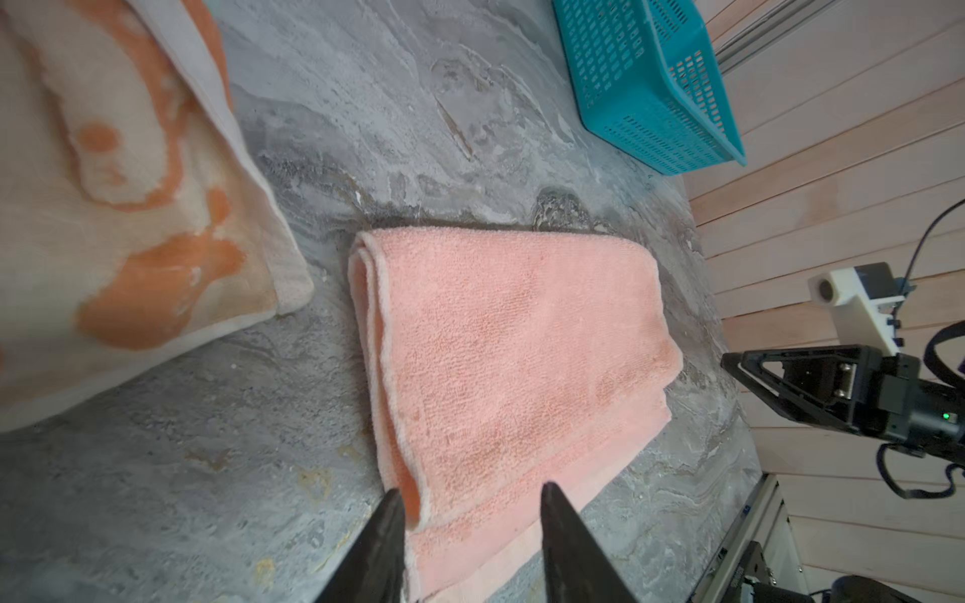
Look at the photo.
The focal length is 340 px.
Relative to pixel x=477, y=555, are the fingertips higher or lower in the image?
In the image, the fingertips appear higher than pixel x=477, y=555.
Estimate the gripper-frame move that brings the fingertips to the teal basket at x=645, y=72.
The gripper should go 17.9 cm right, 13.6 cm up and 34.1 cm forward.
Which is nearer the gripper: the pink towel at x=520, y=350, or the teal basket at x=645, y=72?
The pink towel, it's closer.
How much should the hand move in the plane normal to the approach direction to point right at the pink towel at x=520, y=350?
Aligning the claw with the pink towel at x=520, y=350 in gripper coordinates takes 3.7 cm right and 4.5 cm down.
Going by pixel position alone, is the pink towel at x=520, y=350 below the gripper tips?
No.
